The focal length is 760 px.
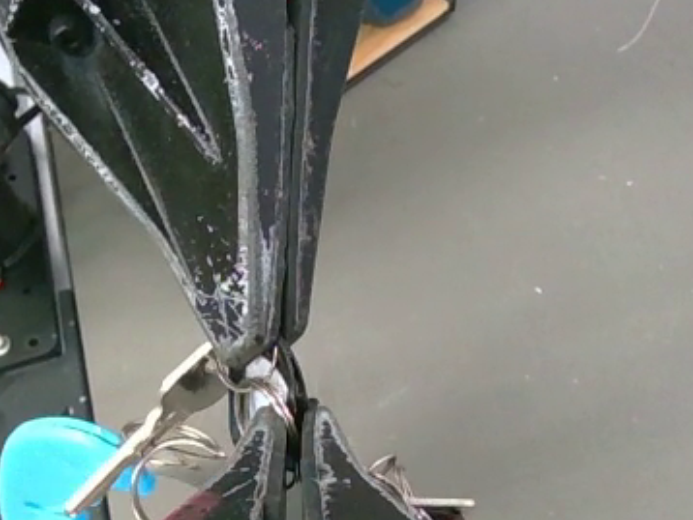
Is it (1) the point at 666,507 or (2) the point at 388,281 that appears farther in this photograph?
(2) the point at 388,281

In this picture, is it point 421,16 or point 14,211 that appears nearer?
point 14,211

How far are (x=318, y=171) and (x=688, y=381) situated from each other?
37.9 centimetres

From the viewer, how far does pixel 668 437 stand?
42.6 cm

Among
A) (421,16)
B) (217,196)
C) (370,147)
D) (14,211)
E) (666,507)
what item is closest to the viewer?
(217,196)

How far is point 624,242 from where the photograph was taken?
49.8 centimetres

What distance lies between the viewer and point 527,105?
0.57 m

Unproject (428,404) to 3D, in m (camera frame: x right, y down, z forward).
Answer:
(0.048, 0.086, 0.444)

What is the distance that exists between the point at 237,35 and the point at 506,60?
0.51 meters

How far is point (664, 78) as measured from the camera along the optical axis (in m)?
0.57

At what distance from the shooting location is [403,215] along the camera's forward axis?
519mm

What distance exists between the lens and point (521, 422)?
0.43 metres

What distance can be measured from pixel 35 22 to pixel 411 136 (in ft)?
1.39

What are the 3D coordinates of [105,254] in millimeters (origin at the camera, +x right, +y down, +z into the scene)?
(-165, -4, 515)

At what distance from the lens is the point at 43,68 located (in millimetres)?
148

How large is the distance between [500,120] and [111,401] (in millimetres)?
332

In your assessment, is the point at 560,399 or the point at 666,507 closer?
the point at 666,507

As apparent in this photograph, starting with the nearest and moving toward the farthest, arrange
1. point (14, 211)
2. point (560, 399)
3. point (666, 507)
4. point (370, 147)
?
point (666, 507) < point (560, 399) < point (14, 211) < point (370, 147)

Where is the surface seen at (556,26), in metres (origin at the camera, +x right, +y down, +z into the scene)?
(0.163, -0.181, 0.609)

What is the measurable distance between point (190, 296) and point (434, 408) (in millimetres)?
321

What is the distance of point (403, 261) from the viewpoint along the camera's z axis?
0.50 metres

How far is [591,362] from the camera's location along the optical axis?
45.3 centimetres

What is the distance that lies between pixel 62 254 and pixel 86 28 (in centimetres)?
39.6
